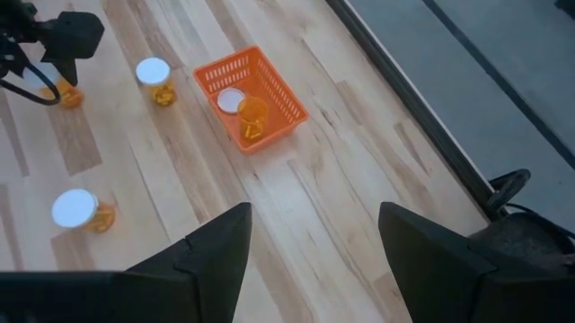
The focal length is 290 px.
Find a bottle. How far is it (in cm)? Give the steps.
Location: (153, 68)
Opposite edges: (144, 59), (174, 101)
Size in the image = sqrt((174 - 144)^2 + (101 - 59)^2) = 52 px
Real size: about 7.4 cm
Depth = focal length * real size / size in the image = 290 * 7.4 / 52 = 41.3 cm
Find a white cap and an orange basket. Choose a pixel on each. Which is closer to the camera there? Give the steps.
White cap: at (75, 206), depth: about 33.2 cm
Orange basket: at (244, 71), depth: about 48.3 cm
Depths: 33.2 < 48.3
Answer: white cap
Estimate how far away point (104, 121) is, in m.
0.443
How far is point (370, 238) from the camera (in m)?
0.428
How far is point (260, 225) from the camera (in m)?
0.415
